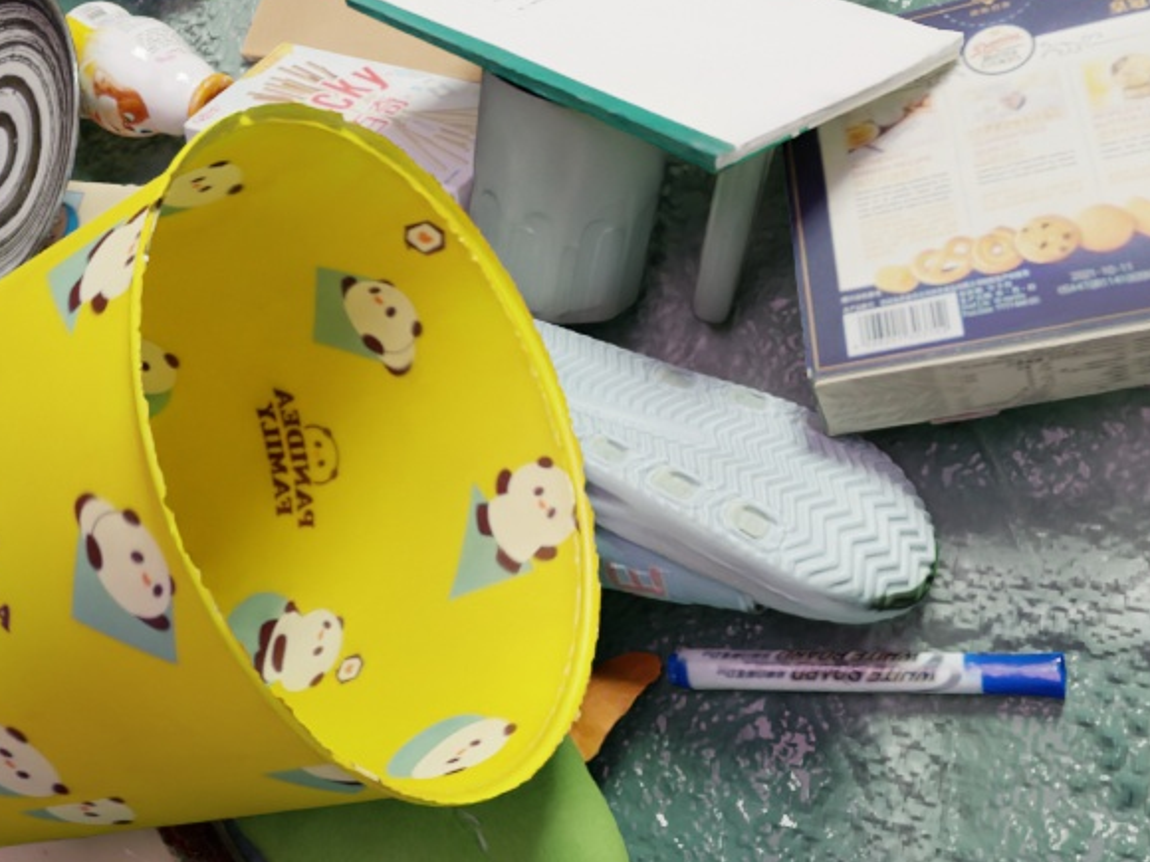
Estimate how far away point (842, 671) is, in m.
0.68
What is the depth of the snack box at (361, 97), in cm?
86.5
